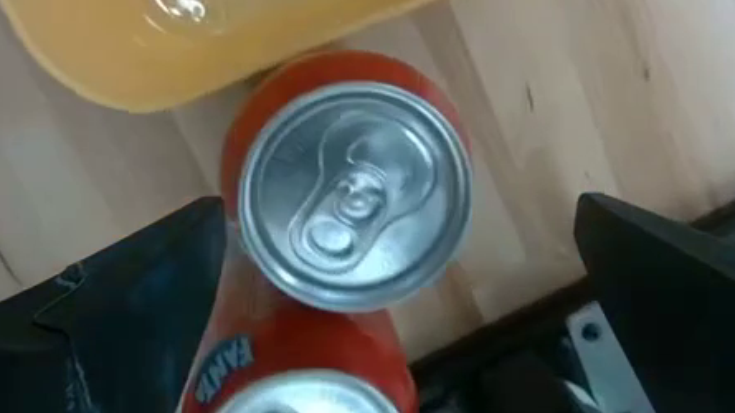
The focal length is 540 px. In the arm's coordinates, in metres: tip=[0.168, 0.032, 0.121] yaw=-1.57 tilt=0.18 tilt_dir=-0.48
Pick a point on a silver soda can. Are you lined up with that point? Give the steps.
Silver soda can: at (346, 152)
Spot straight below the gripper: (404, 201)
Error right in the picture ≈ -0.013 m
Error up in the picture ≈ 0.011 m
Picture right, in the arm's axes = (cos(yaw), sin(yaw)) = (cos(-1.57), sin(-1.57)) = (0.001, -1.000)
Picture up, in the arm's axes = (-sin(yaw), cos(yaw)) = (1.000, 0.001)
Move = error right * picture right + error up * picture up = -0.013 * (0.001, -1.000) + 0.011 * (1.000, 0.001) = (0.011, 0.013) m
Goal = tip + move = (0.168, 0.032) + (0.011, 0.013) = (0.179, 0.045) m
Distance to move = sqrt(0.011^2 + 0.013^2) = 0.017 m
Lined up (within 0.02 m)? 0.017 < 0.02, so yes
